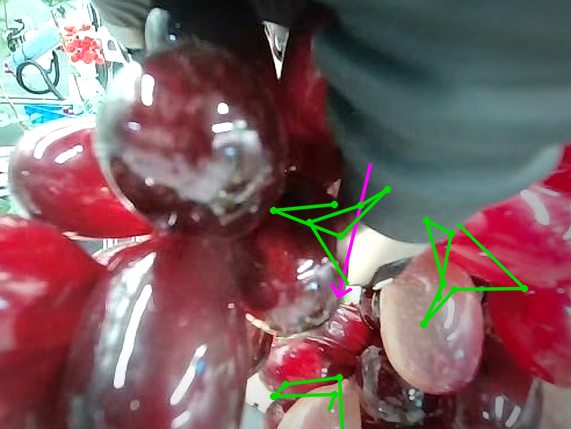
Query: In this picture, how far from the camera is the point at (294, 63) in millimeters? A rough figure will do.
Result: I'd estimate 69 millimetres.
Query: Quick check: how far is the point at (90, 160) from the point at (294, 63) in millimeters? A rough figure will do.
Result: Estimated: 45 millimetres.
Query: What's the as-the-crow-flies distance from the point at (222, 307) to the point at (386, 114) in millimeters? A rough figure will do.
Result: Best guess: 41 millimetres.
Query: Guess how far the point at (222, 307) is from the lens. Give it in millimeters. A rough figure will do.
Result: About 63 millimetres.
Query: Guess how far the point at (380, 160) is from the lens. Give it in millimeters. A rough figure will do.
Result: 58 millimetres from the camera.
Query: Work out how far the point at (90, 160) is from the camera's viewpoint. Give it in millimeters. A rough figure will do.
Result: 75 millimetres or so.
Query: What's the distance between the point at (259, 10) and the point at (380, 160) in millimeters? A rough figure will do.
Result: 37 millimetres
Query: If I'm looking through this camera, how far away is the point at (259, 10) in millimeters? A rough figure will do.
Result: Maybe 70 millimetres.
